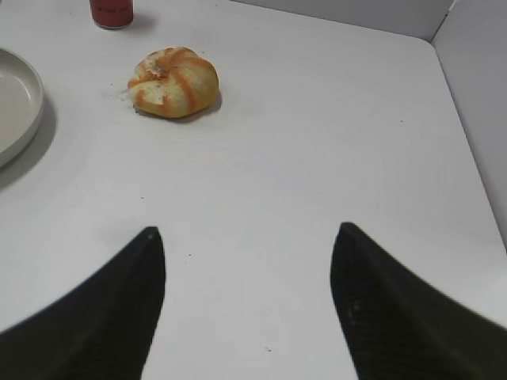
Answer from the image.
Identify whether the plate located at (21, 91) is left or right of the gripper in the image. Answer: left
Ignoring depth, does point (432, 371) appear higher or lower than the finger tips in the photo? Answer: lower
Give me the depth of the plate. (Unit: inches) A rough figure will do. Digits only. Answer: 16
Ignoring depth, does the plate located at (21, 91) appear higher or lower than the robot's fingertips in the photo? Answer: higher
